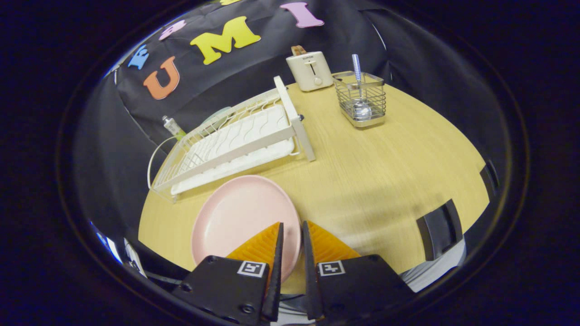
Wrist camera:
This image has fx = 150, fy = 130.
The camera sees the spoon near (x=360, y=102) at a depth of 22 centimeters.
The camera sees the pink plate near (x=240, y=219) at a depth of 19 centimeters.
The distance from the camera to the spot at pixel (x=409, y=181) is 15 centimeters.
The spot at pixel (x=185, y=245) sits 19 centimeters from the camera.
